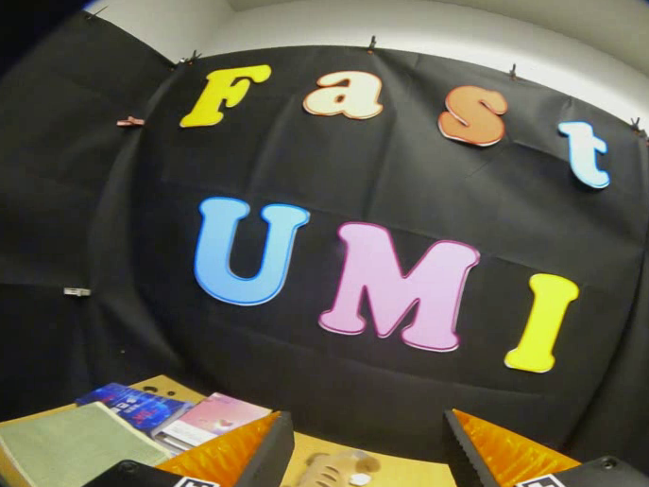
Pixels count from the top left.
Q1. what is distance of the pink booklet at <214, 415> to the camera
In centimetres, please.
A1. 54.1 centimetres.

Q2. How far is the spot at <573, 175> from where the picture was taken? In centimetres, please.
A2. 67.8 centimetres.

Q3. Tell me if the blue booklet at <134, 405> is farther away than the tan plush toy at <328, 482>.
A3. Yes.

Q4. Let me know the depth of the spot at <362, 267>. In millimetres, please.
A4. 769 millimetres.

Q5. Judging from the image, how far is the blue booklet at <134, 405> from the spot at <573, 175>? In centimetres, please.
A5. 137.6 centimetres.

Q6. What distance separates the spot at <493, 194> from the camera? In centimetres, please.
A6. 72.7 centimetres.

